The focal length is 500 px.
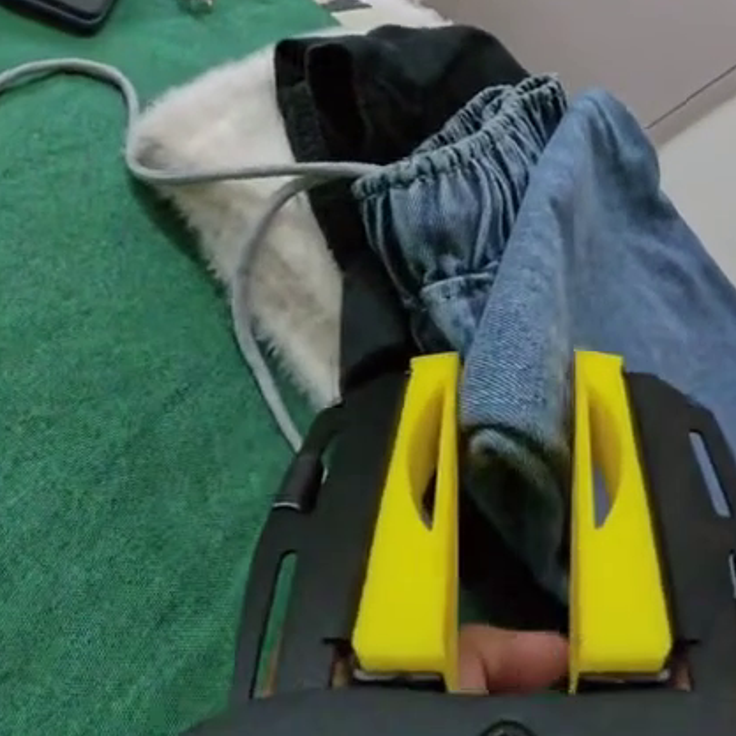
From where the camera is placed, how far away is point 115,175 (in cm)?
22.8

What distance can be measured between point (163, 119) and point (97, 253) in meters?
0.078

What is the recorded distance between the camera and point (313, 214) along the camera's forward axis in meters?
0.258

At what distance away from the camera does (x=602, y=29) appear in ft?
5.642

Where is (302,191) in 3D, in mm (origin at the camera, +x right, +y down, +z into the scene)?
(-37, -90, 253)

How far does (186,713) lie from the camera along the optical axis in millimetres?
148

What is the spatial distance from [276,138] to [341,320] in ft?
0.366

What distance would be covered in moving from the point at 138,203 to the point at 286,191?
0.074 metres

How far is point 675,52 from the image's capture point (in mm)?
1609

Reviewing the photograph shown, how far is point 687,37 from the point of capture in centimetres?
154.7

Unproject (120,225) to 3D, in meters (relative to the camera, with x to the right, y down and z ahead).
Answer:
(-0.118, -0.064, 0.220)

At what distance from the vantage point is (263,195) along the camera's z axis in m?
0.248

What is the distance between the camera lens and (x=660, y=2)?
1.525m

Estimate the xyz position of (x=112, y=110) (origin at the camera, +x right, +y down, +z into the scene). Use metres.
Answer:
(-0.148, -0.134, 0.241)

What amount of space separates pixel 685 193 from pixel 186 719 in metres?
2.440

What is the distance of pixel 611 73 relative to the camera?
180.7 cm
